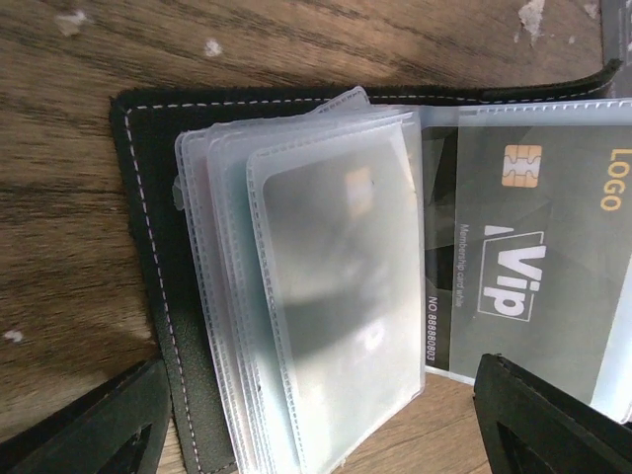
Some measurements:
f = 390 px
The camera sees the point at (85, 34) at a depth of 72 mm.
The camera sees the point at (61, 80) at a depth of 72 mm.
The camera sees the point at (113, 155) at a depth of 80 mm.
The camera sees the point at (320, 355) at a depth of 103 mm.
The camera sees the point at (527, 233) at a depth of 105 mm.
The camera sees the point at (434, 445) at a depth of 181 mm.
